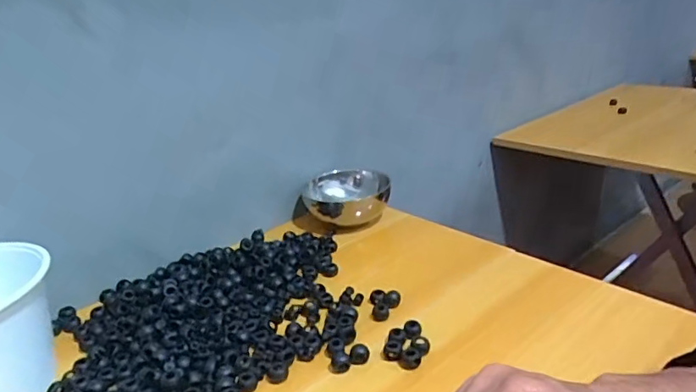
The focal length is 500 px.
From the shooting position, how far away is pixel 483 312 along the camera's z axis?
1.655ft

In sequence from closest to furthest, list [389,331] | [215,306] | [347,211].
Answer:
1. [389,331]
2. [215,306]
3. [347,211]

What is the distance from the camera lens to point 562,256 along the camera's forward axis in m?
1.47

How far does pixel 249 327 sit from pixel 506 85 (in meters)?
0.93

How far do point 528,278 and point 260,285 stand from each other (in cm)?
29.4

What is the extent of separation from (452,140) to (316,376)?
882 millimetres

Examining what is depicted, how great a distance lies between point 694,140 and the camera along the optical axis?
34.02 inches

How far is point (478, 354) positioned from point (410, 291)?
0.13 m

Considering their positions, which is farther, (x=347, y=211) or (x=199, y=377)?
(x=347, y=211)

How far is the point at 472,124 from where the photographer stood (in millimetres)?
1198

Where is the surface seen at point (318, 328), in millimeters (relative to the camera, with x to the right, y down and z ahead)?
(-29, 133, 503)

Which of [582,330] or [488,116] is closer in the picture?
[582,330]

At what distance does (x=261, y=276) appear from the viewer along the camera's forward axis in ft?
1.86

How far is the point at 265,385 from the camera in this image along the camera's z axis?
0.43 metres

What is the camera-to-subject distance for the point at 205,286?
0.55 m

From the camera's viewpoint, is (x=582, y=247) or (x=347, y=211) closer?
(x=347, y=211)

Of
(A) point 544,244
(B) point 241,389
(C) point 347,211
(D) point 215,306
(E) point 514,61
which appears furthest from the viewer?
(A) point 544,244

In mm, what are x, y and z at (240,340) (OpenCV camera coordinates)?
(-103, 139, 480)

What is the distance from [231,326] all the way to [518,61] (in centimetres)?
97.7

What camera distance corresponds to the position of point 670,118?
992 millimetres

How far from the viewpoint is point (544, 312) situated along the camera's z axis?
1.618 feet

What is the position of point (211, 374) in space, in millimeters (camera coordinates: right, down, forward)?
(-119, 155, 434)

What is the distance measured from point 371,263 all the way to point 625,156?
0.53 m
